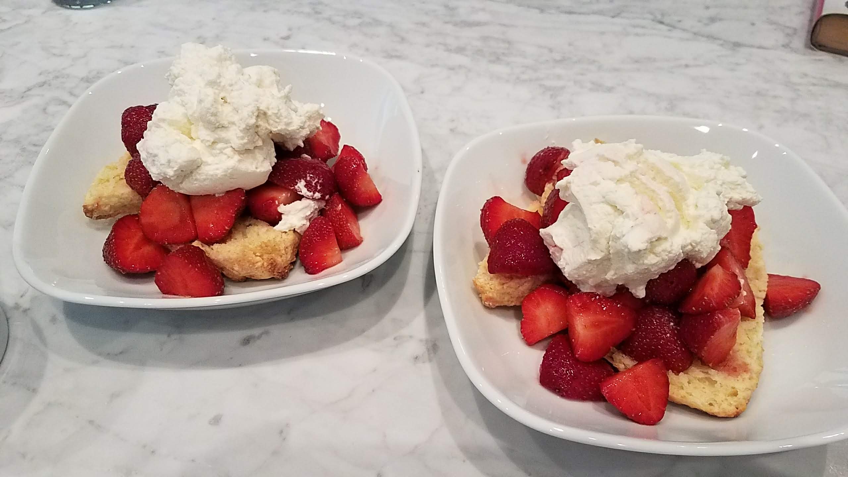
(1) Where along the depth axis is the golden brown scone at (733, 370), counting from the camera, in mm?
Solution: 284 millimetres.
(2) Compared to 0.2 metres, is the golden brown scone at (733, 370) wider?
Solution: No.
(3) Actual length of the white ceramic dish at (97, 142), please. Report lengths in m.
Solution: 0.213 metres.
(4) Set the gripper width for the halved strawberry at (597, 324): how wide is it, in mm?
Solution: 29 millimetres.
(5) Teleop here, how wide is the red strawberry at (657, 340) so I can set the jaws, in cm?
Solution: 3.0 centimetres.
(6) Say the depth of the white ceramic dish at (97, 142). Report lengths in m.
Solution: 0.370 metres.
